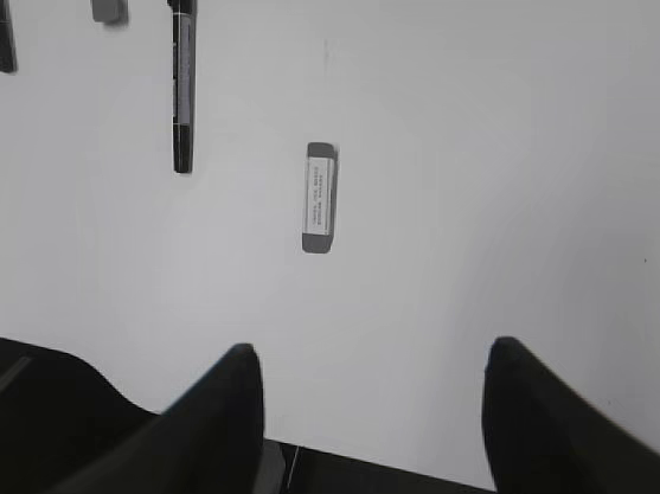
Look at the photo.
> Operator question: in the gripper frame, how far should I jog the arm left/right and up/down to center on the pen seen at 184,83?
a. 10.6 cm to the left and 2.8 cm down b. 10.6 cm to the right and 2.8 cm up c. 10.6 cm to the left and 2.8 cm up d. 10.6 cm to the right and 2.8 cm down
c.
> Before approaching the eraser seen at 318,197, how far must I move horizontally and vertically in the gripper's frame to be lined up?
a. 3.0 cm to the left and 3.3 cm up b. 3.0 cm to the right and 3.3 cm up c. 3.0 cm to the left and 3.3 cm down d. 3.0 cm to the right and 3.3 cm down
c.
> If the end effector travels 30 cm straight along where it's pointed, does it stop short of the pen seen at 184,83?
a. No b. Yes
a.
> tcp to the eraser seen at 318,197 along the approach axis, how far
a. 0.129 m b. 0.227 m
b.
